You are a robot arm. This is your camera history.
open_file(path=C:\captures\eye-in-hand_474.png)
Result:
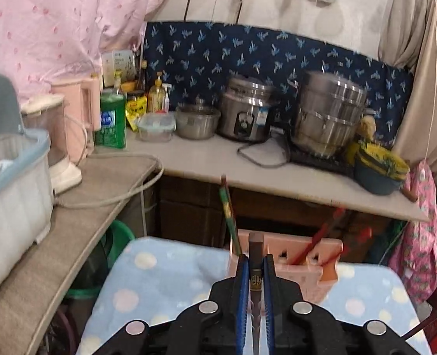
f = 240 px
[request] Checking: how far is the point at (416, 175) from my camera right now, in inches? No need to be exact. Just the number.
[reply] 36
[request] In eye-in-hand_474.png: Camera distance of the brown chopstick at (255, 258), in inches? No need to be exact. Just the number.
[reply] 4
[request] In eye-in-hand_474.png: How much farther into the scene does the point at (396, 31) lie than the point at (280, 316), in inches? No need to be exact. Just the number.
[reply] 31
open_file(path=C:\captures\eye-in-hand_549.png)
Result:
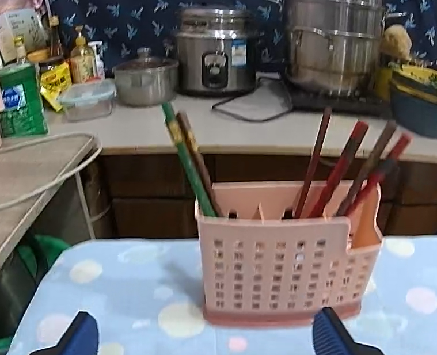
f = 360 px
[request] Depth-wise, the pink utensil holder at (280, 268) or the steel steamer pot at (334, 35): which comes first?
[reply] pink utensil holder
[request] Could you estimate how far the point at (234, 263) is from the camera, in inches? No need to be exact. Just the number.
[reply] 13
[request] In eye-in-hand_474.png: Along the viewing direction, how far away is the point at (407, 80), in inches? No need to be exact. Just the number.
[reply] 36
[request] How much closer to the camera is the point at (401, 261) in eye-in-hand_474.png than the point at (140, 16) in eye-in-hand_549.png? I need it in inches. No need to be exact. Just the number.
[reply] 14
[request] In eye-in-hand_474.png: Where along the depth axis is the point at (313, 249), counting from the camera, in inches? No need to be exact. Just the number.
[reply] 15
